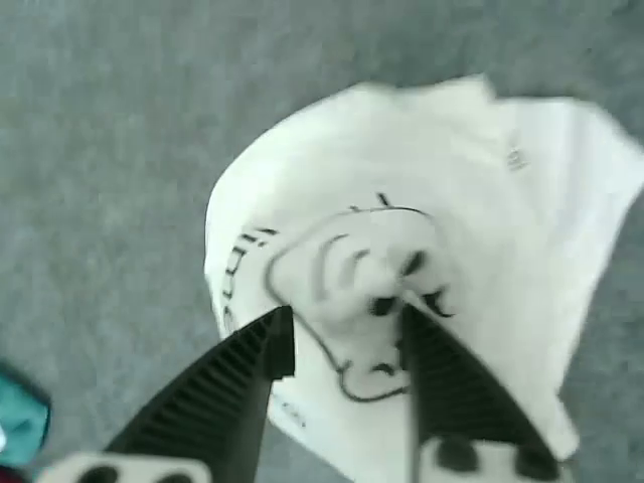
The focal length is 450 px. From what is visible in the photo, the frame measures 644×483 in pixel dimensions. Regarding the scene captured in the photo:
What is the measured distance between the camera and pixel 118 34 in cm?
27.9

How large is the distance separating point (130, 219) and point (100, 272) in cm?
3.3

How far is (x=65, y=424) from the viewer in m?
0.24

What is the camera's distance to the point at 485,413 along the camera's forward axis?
0.292ft

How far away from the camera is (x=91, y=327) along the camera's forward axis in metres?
0.25

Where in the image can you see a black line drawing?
[362, 283]

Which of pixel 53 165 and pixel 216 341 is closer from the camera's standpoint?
pixel 216 341

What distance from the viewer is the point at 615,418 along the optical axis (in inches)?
8.69

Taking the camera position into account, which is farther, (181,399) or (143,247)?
(143,247)

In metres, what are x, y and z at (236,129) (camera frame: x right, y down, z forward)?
(-0.048, -0.065, 0.262)

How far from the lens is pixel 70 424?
244 mm

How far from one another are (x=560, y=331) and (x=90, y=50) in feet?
1.01

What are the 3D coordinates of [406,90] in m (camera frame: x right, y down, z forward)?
(0.048, -0.085, 0.256)

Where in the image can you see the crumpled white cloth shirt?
(403,171)

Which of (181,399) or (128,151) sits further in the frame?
(128,151)

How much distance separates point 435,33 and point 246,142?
0.408 feet

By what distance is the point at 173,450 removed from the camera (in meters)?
0.08

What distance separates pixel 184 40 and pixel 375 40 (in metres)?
0.11

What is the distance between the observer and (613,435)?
220 mm
